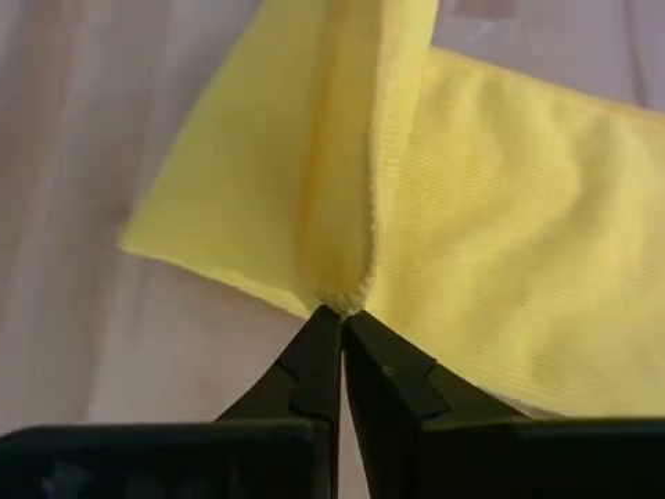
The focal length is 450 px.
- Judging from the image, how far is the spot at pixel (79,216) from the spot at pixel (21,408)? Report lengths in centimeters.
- It's about 8.3cm.
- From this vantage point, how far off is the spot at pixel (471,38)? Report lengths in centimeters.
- 23.3cm, roughly.
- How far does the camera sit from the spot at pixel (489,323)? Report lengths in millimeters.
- The spot at pixel (489,323) sits about 184mm away.
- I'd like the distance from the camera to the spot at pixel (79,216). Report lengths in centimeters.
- It's roughly 19.5cm from the lens.
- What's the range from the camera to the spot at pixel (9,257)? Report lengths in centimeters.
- The depth is 18.9cm.
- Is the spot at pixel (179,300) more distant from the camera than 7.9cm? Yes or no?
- Yes
